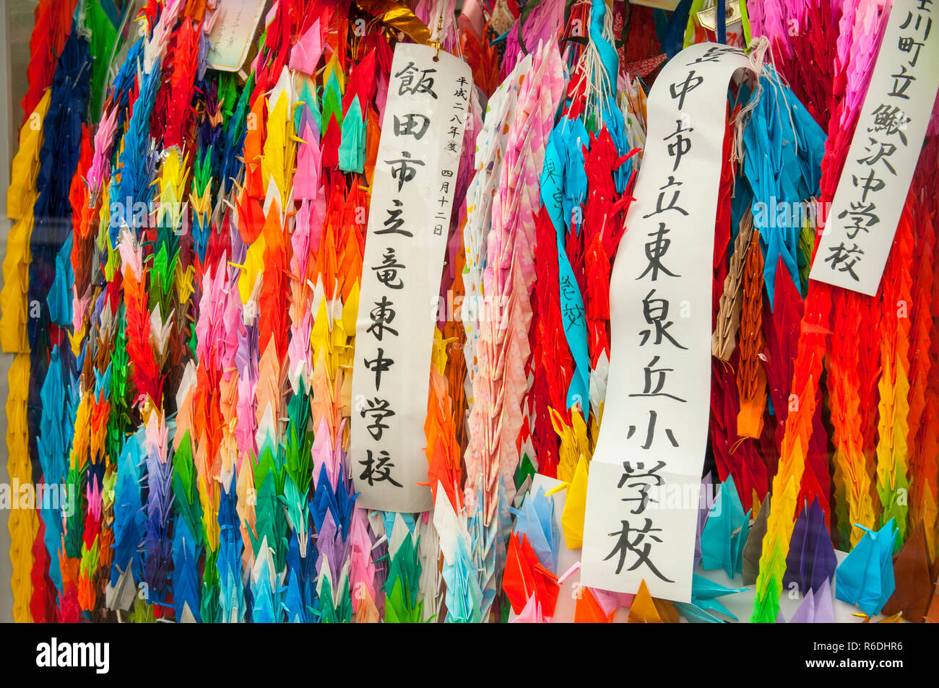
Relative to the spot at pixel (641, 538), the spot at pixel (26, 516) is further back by 5.6 in.
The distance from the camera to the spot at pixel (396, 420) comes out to 26.3 in.
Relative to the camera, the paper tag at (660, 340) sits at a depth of 24.0 in.
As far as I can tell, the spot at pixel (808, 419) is 23.6 in from the camera.
